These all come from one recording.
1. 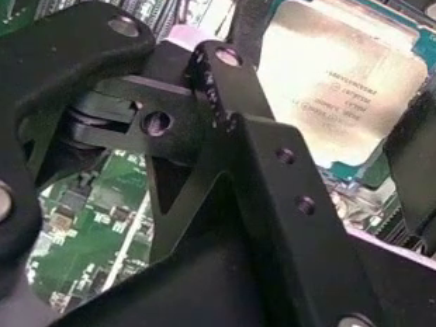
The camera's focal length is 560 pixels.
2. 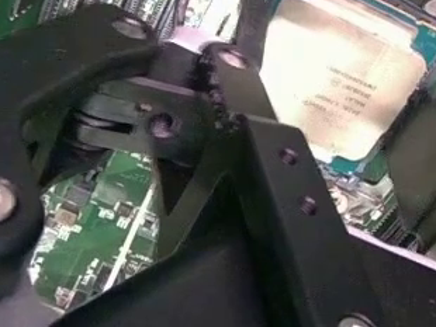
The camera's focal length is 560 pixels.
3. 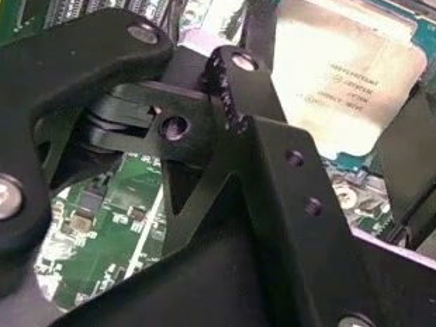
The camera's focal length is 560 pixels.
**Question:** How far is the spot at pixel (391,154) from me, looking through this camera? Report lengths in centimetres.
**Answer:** 14.3 cm.

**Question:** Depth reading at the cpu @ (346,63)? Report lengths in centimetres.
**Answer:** 14.4 cm.

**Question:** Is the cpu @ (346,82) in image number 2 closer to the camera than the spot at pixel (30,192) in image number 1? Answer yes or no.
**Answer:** No.

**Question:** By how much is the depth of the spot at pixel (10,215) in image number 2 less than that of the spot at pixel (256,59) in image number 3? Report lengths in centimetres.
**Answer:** 4.8 cm.

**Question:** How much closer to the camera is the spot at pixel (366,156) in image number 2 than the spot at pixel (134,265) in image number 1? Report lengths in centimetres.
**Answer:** 4.8 cm.

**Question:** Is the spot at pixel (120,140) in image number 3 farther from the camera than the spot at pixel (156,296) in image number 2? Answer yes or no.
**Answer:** Yes.

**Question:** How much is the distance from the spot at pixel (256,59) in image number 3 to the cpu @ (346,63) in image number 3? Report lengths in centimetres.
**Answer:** 4.1 cm.

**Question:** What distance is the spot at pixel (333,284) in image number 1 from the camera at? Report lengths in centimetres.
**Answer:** 6.9 cm.

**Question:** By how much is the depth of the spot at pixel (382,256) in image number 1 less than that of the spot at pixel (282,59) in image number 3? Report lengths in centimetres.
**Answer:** 6.0 cm.

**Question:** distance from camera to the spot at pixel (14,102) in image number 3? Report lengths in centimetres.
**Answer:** 7.9 cm.

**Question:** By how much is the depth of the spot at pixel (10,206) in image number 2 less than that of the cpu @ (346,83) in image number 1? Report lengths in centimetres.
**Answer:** 7.7 cm.

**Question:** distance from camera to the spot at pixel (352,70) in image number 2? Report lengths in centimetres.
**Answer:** 14.4 cm.

